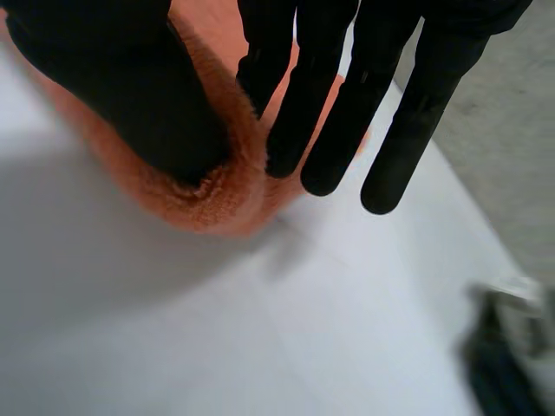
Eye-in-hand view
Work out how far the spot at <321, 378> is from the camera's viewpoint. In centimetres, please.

15.6 centimetres.

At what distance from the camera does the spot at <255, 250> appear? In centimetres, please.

16.7 centimetres.

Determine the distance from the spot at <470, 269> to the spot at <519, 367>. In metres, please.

0.173 metres.

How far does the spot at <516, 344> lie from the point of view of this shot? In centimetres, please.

23.0 centimetres.

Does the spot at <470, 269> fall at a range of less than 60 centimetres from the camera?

Yep.

